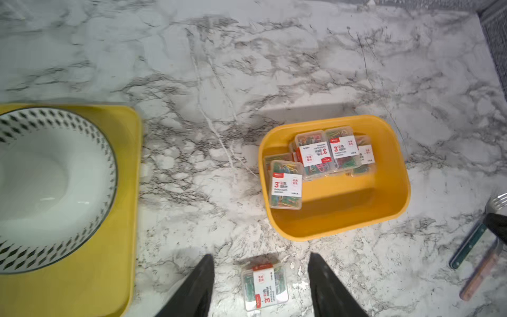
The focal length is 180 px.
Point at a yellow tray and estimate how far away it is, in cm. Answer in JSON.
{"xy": [346, 203], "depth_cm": 33.0}
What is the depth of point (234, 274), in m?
0.284
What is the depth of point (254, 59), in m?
0.349
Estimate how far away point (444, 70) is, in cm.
41.8
